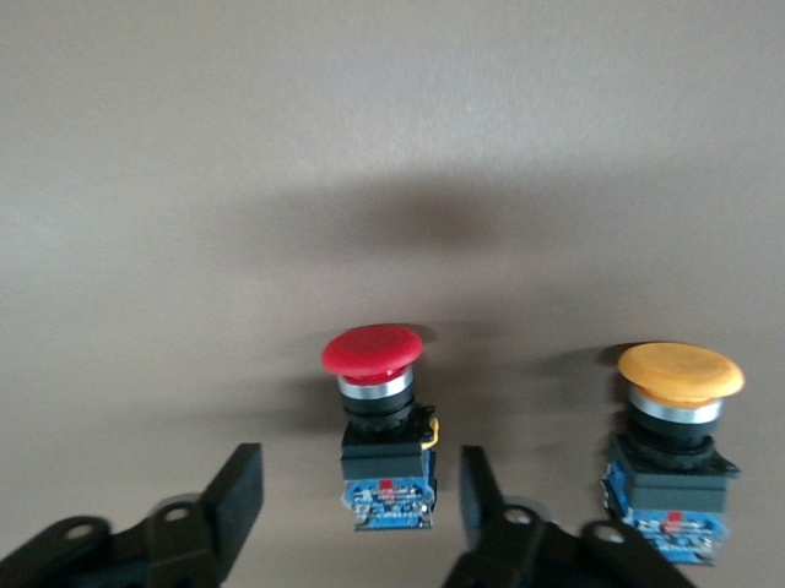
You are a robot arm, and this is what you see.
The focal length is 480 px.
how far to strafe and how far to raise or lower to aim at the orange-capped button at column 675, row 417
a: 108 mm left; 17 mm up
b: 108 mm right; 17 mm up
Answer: b
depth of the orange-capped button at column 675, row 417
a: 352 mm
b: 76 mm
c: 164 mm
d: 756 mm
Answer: c
